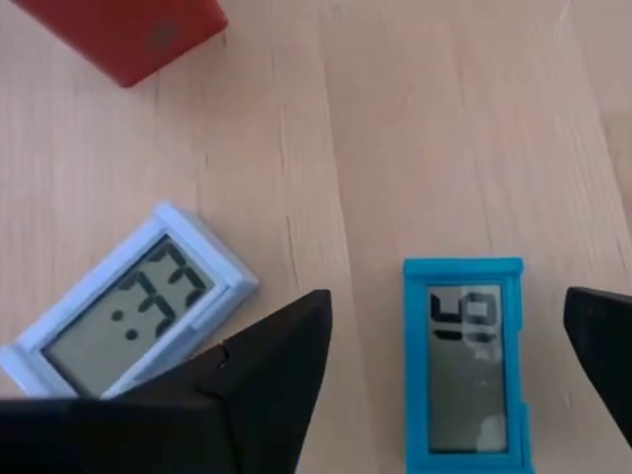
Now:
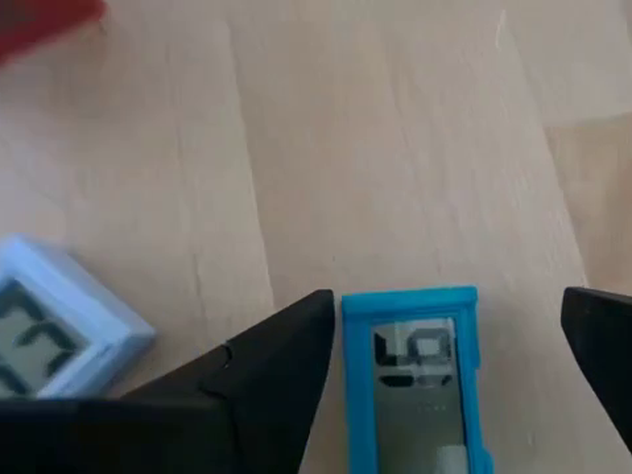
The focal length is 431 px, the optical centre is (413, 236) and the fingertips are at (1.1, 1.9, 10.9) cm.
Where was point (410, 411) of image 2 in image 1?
[458, 361]
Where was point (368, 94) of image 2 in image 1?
[435, 85]
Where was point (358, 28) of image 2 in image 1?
[428, 26]
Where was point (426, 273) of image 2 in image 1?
[480, 244]
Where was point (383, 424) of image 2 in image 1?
[434, 370]
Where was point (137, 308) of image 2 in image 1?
[246, 261]
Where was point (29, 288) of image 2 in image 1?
[175, 240]
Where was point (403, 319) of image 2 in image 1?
[455, 283]
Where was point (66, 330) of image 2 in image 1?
[199, 274]
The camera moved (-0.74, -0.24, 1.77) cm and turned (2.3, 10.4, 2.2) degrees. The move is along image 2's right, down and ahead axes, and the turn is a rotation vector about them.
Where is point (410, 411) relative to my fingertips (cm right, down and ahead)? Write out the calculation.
Match in image 1: (458, 361)
Lens distortion: small
Without the rotation = (458, 361) rotated by (-2.3, -10.4, -2.2) degrees = (385, 379)
Disparity in y = 379 − 411 = -32 px
Pixels from centre = 379 − 236 = 143 px
Depth = (focal length × move down − pixels from centre × move ahead) / disparity = (431 × (-0.24) − 143 × 1.77) / (-32) = (-103.44 − 253.11) / (-32) = -356.55 / (-32) = 11.1 cm
Right of the camera = (x − centre x) × depth / focal length = (410 − 413) × 11.1 / 431 = -0.1 cm
Down from the camera = (y − centre y) × depth / focal length = (411 − 236) × 11.1 / 431 = 4.5 cm
Offset = (right, down, depth) − fingertips = (-0.1, 4.5, 11.1) − (1.1, 1.9, 10.9) = (-1.2, 2.6, 0.2) cm
Between the fingers? no
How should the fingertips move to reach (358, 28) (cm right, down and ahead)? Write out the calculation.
Match in image 1: (428, 26)
Lens distortion: small
Without the rotation = (428, 26) rotated by (-2.3, -10.4, -2.2) degrees = (342, 46)
Disparity in y = 46 − 28 = 18 px
Pixels from centre = 46 − 236 = -190 px
Depth = (focal length × move down − pixels from centre × move ahead) / disparity = (431 × (-0.24) − (-190) × 1.77) / 18 = (-103.44 − (-336.3)) / 18 = 232.86 / 18 = 12.9 cm
Right of the camera = (x − centre x) × depth / focal length = (358 − 413) × 12.9 / 431 = -1.6 cm
Down from the camera = (y − centre y) × depth / focal length = (28 − 236) × 12.9 / 431 = -6.2 cm
Offset = (right, down, depth) − fingertips = (-1.6, -6.2, 12.9) − (1.1, 1.9, 10.9) = (-2.7, -8.1, 2.0) cm
Between the fingers? no
